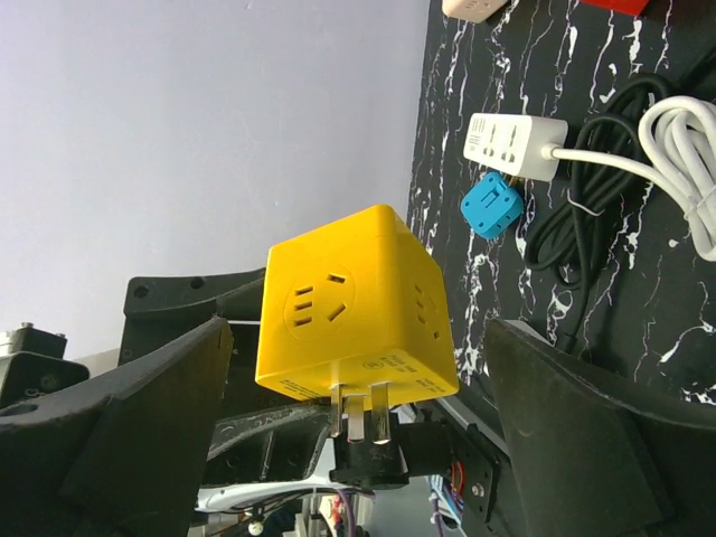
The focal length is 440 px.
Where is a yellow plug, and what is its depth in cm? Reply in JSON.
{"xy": [356, 319], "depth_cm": 14.2}
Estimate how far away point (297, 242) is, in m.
0.174
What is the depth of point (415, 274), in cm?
15.9
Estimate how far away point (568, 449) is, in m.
0.088
